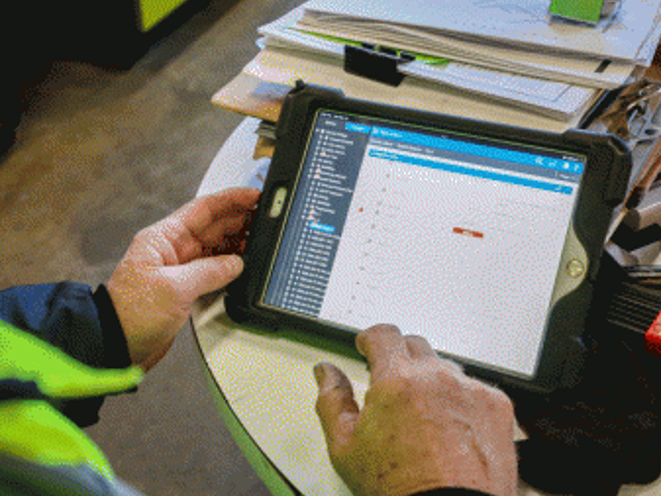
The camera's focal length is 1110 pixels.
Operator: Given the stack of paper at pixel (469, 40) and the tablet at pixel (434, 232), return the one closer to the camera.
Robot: The tablet is closer to the camera.
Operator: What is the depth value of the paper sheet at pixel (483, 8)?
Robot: That's 0.901 m.
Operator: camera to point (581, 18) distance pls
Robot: Estimated at 0.873 m.
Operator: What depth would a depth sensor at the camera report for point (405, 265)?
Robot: Its depth is about 0.726 m.
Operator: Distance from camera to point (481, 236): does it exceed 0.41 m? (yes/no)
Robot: Yes.
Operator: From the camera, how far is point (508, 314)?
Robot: I'd estimate 0.700 m.
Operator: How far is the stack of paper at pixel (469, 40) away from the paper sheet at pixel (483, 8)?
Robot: Around 0.046 m, point to point.
